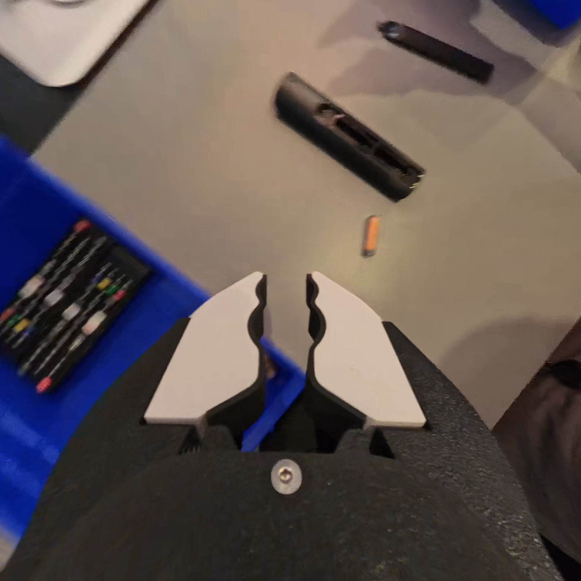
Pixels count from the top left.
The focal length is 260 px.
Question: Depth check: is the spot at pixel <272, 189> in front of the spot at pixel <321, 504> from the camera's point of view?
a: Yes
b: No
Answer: b

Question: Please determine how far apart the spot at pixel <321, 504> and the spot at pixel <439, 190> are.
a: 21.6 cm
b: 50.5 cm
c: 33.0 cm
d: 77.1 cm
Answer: c

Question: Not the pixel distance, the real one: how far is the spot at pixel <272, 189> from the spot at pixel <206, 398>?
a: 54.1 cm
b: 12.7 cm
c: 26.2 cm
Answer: c

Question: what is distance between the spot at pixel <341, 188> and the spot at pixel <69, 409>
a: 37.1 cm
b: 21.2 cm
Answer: a

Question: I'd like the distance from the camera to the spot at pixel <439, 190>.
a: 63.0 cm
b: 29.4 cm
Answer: b

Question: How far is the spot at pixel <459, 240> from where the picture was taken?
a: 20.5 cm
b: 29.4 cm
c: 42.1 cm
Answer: b

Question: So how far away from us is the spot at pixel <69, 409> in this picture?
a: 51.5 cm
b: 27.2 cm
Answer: b

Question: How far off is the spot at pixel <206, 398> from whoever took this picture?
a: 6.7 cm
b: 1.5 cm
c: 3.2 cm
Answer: a

